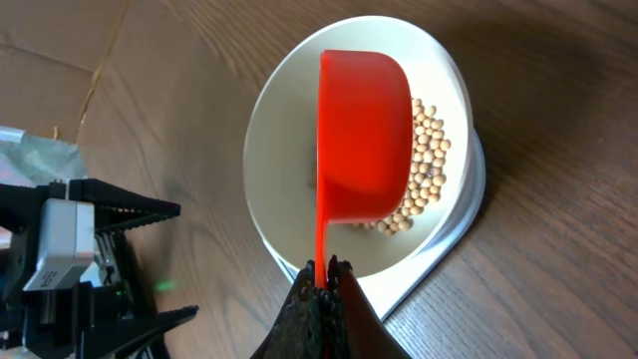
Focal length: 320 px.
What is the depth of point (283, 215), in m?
0.253
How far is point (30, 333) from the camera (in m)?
0.201
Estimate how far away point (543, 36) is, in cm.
22.9
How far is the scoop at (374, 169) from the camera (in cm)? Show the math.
True size ≈ 2.7 cm
Endpoints: (317, 168), (408, 170)
Size in pixels = √((408 - 317)² + (170 - 168)²) = 91 px
Distance = focal length × true size / size in pixels = 320 × 2.7 / 91 = 9.5 cm
